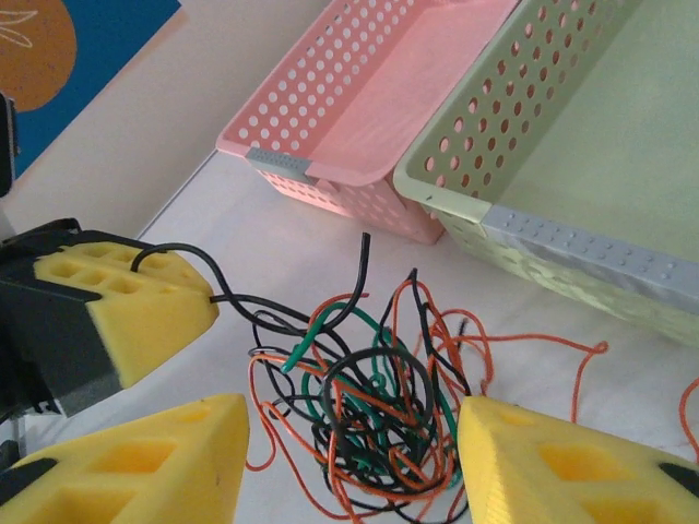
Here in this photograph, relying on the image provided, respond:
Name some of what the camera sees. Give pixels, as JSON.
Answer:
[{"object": "cables", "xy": [371, 415]}]

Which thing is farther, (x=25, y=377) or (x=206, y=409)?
(x=25, y=377)

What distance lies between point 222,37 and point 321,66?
28.9 centimetres

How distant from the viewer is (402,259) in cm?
30.2

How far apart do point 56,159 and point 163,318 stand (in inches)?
20.83

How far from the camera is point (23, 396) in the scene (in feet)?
0.536

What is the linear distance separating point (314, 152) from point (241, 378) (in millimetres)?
230

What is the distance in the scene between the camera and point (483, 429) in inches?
3.08

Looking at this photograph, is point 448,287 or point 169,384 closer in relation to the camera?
point 448,287

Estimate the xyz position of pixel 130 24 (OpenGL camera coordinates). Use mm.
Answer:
(-278, 305, -545)

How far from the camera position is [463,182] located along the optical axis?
264 millimetres

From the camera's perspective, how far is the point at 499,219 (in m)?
0.177

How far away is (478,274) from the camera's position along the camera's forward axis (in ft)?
0.864

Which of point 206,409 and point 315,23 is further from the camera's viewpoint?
point 315,23

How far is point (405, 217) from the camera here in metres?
0.272

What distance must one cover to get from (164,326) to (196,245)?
1.095 ft

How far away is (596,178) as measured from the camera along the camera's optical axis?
252 millimetres

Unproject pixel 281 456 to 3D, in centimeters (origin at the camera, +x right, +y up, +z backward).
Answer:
(-4.1, -12.2, -26.7)
